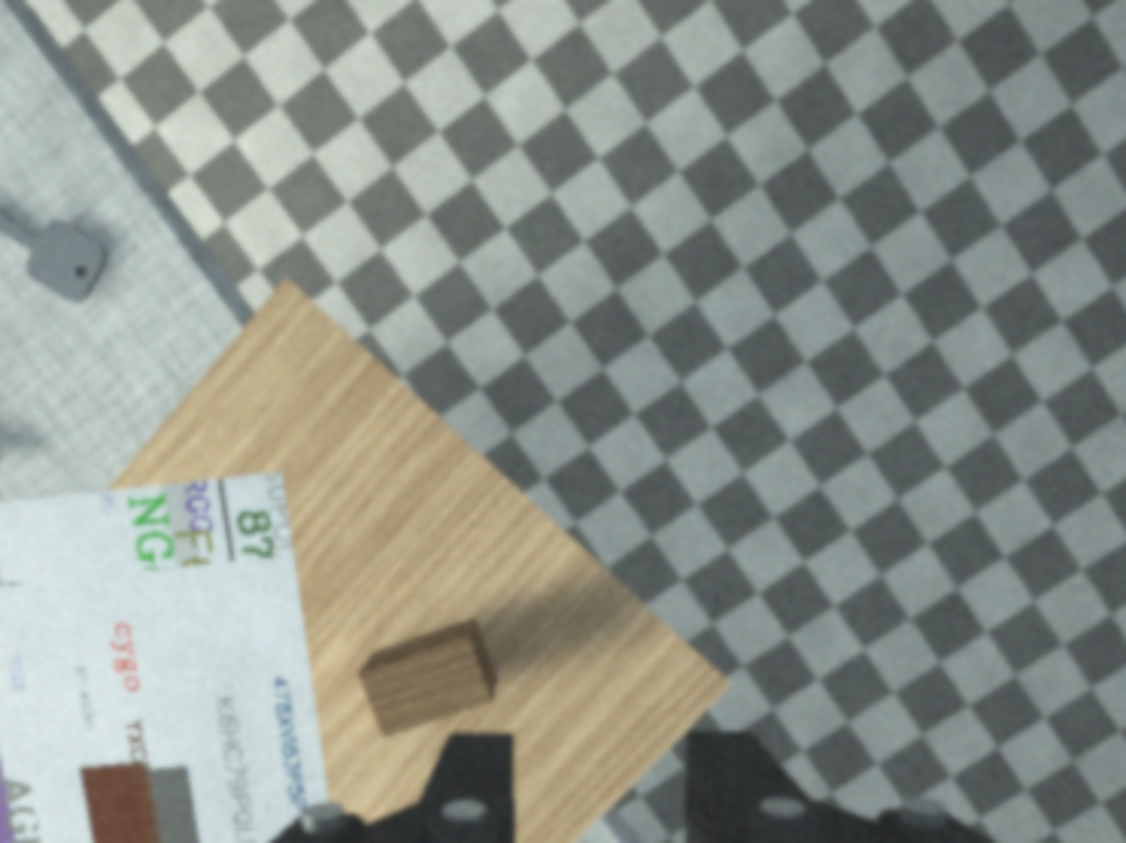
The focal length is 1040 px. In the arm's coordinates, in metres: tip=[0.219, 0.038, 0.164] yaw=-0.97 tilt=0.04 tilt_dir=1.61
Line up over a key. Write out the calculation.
Key: pixel (50, 253)
Going straight down, the gripper lands at: (574, 561)
Offset right in the image ≈ -0.181 m
Offset up in the image ≈ 0.108 m
Image right, in the arm's axes = (cos(yaw), sin(yaw)) = (cos(-0.97), sin(-0.97)) = (0.565, -0.825)
Image up, in the arm's axes = (-sin(yaw), cos(yaw)) = (0.825, 0.565)
Move = offset right × image right + offset up × image up = -0.181 × (0.565, -0.825) + 0.108 × (0.825, 0.565) = (-0.013, 0.210) m
Target = tip + move = (0.219, 0.038) + (-0.013, 0.210) = (0.206, 0.248) m
Distance to move = √((-0.013)² + 0.210²) = 0.210 m
Lined up before the move (within 0.02 m)? 0.210 ≥ 0.02, so no
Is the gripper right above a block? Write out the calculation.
Block: pixel (429, 677)
Going straight down, the gripper lands at: (574, 561)
Offset right in the image ≈ -0.049 m
Offset up in the image ≈ -0.034 m
Image right, in the arm's axes = (cos(yaw), sin(yaw)) = (cos(-0.97), sin(-0.97)) = (0.565, -0.825)
Image up, in the arm's axes = (-sin(yaw), cos(yaw)) = (0.825, 0.565)
Move = offset right × image right + offset up × image up = -0.049 × (0.565, -0.825) + (-0.034) × (0.825, 0.565) = (-0.056, 0.021) m
Target = tip + move = (0.219, 0.038) + (-0.056, 0.021) = (0.163, 0.059) m
Distance to move = √((-0.056)² + 0.021²) = 0.060 m
Lined up (within 0.02 m)? 0.060 ≥ 0.02, so no
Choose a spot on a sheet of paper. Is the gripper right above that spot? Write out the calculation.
Sheet of paper: pixel (7, 756)
Going straight down, the gripper lands at: (574, 561)
Offset right in the image ≈ -0.211 m
Offset up in the image ≈ -0.073 m
Image right, in the arm's axes = (cos(yaw), sin(yaw)) = (cos(-0.97), sin(-0.97)) = (0.565, -0.825)
Image up, in the arm's axes = (-sin(yaw), cos(yaw)) = (0.825, 0.565)
Move = offset right × image right + offset up × image up = -0.211 × (0.565, -0.825) + (-0.073) × (0.825, 0.565) = (-0.179, 0.133) m
Target = tip + move = (0.219, 0.038) + (-0.179, 0.133) = (0.040, 0.171) m
Distance to move = √((-0.179)² + 0.133²) = 0.223 m
Lined up (within 0.02 m)? 0.223 ≥ 0.02, so no
